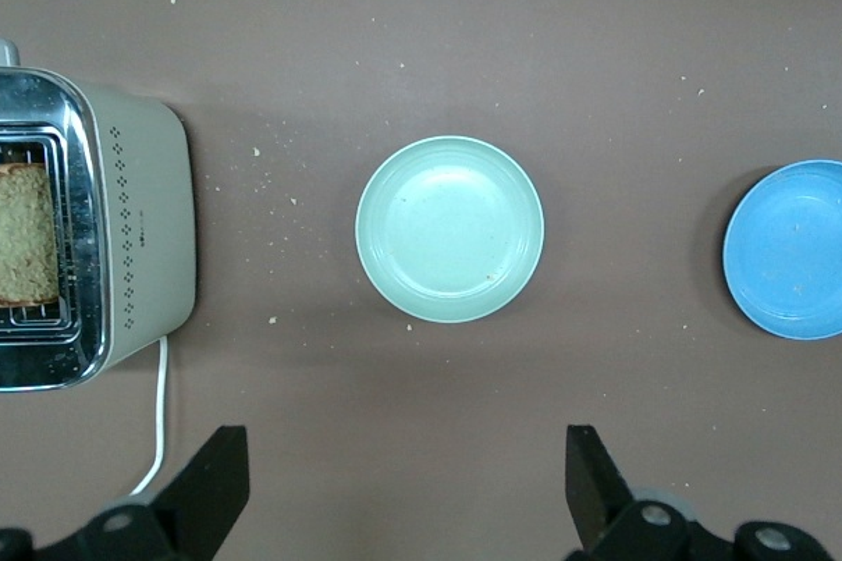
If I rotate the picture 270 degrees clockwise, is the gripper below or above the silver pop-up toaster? above
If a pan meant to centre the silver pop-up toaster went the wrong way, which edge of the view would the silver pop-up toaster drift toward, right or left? left
